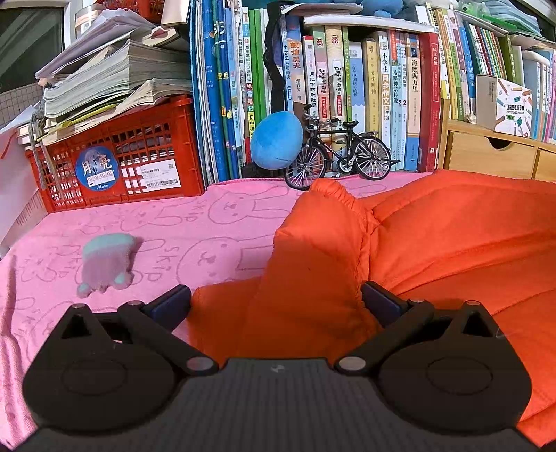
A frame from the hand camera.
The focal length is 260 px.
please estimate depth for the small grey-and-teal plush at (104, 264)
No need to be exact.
About 20 cm.
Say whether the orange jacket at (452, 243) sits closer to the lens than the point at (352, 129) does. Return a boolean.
True
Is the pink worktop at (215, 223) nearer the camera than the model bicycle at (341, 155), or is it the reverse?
The pink worktop.
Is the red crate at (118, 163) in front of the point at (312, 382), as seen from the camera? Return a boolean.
False
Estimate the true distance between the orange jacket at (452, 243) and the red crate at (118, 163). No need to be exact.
About 41 cm.
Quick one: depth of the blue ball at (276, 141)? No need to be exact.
About 30 cm.
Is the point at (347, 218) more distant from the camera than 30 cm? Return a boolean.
False
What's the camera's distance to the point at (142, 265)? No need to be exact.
About 22 cm.
